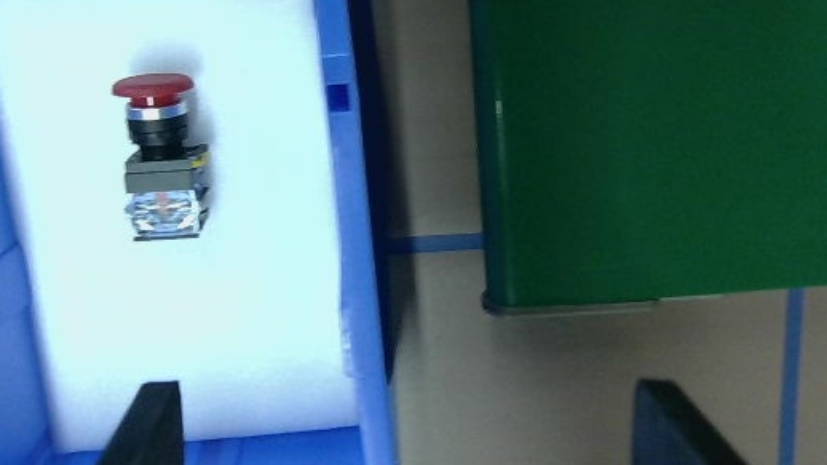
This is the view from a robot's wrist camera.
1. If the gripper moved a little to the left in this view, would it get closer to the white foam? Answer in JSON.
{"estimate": "yes"}
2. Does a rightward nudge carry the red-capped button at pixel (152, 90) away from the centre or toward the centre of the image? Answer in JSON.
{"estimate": "toward the centre"}
